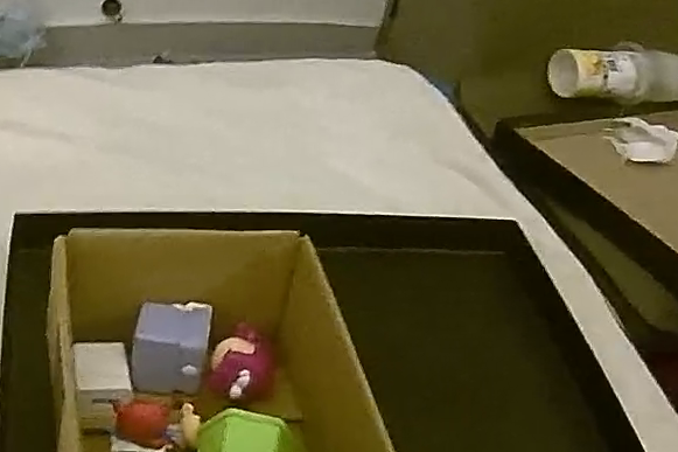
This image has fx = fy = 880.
Operator: If a short strip of tape had to go all the way around its width, which is it more likely to reach around, the cube at (169, 333) or the tray at (507, 428)?
Robot: the cube
Operator: Should a claim that the cube at (169, 333) takes up more space than the tray at (507, 428) be corrected?
Robot: yes
